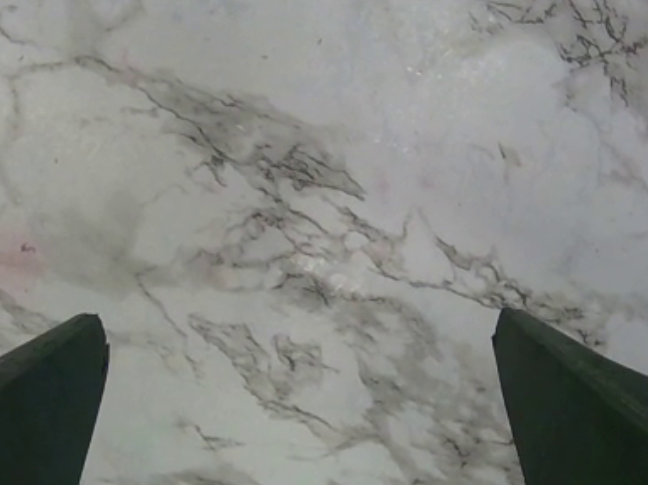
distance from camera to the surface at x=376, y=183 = 29.9 centimetres
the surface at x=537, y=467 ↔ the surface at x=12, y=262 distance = 26.1 centimetres
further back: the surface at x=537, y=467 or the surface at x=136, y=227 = the surface at x=136, y=227
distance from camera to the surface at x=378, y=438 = 34.0 centimetres
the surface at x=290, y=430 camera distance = 33.7 centimetres
